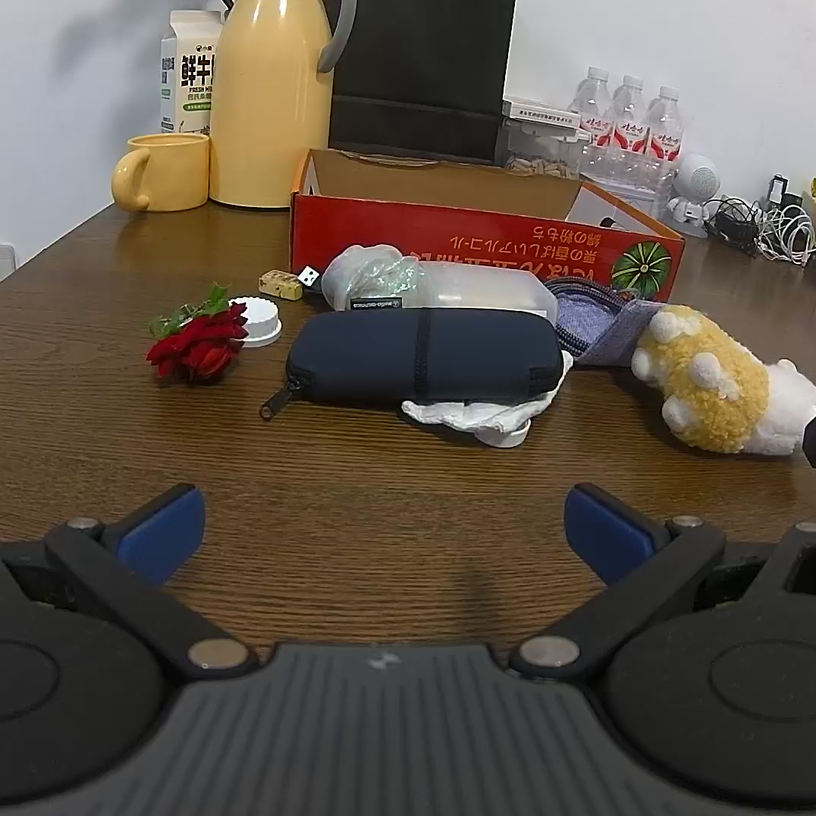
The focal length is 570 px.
**Question:** Consider two statements: the yellow-white plush toy @ (723, 392) is to the right of the navy zip pouch @ (428, 354), and the yellow-white plush toy @ (723, 392) is to the left of the navy zip pouch @ (428, 354). Which statement fails, the first claim or the second claim?
1. the second claim
2. the first claim
**Answer:** 1

**Question:** Which appears later when sweeping across the photo from right to left, the yellow-white plush toy @ (723, 392) or the yellow mug @ (166, 172)?
1. the yellow mug
2. the yellow-white plush toy
**Answer:** 1

**Question:** In Hebrew reading order, which of the navy zip pouch @ (428, 354) or the yellow mug @ (166, 172) would be read last?
1. the yellow mug
2. the navy zip pouch
**Answer:** 1

**Question:** Is there more horizontal room between the milk carton @ (189, 73) and the left edge of the photo than between it and the right edge?
1. no
2. yes
**Answer:** 1

**Question:** Measuring sideways from the yellow jug @ (276, 92), which edge of the frame, right or left, could a ruler reach in the shortest distance?
1. right
2. left
**Answer:** 2

**Question:** If you covered the half of the photo that doesn't show the yellow jug @ (276, 92), which half would stay visible, right or left?
1. right
2. left
**Answer:** 2

